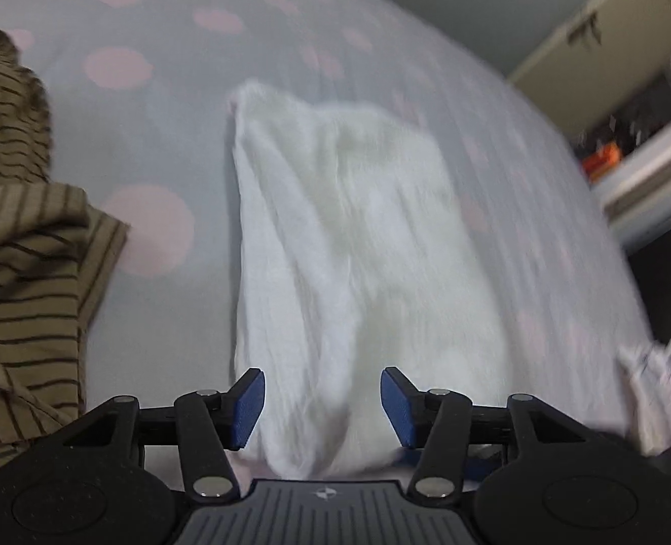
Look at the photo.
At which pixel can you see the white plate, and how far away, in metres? Not in this picture.
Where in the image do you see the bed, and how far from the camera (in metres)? (161,101), 0.269m
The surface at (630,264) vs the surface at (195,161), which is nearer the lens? surface at (195,161)
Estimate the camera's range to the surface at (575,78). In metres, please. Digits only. 1.639
